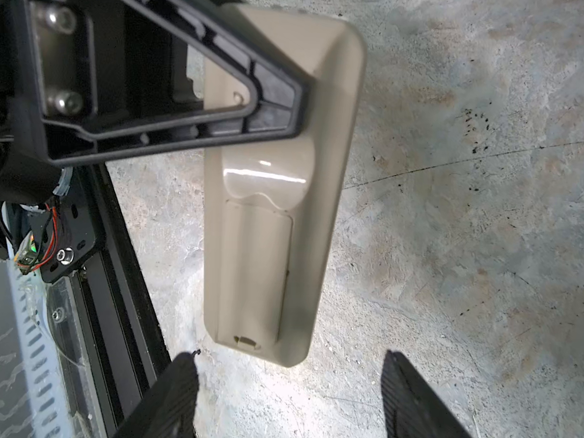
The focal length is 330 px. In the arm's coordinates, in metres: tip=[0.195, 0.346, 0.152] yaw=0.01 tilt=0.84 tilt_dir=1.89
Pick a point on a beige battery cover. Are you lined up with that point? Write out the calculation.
Beige battery cover: pixel (271, 182)
Where the gripper would land if lowered vertically: (351, 329)
Offset right in the picture ≈ 0.000 m
Offset up in the picture ≈ 0.051 m
Picture right, in the arm's axes = (cos(yaw), sin(yaw)) = (cos(0.01), sin(0.01)) = (1.000, 0.010)
Picture up, in the arm's axes = (-sin(yaw), cos(yaw)) = (-0.010, 1.000)
Move = offset right × picture right + offset up × picture up = 0.000 × (1.000, 0.010) + 0.051 × (-0.010, 1.000) = (-0.001, 0.051) m
Goal = tip + move = (0.195, 0.346) + (-0.001, 0.051) = (0.194, 0.397) m
Length of the move = √((-0.001)² + 0.051²) = 0.051 m
Lined up (within 0.02 m)? 0.051 ≥ 0.02, so no
